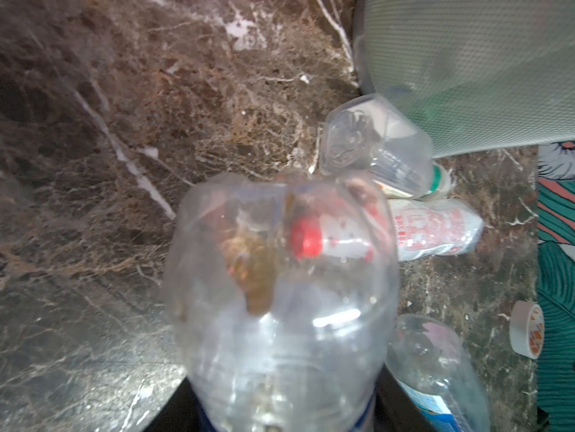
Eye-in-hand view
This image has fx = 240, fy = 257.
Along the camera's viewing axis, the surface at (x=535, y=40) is 6 inches out.
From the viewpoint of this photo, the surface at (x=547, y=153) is 23 inches away.
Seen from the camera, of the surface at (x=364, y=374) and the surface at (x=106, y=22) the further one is the surface at (x=106, y=22).
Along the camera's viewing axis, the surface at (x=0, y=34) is 5 inches out.
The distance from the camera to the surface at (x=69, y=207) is 5 inches.
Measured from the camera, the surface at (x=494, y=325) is 16 inches away.
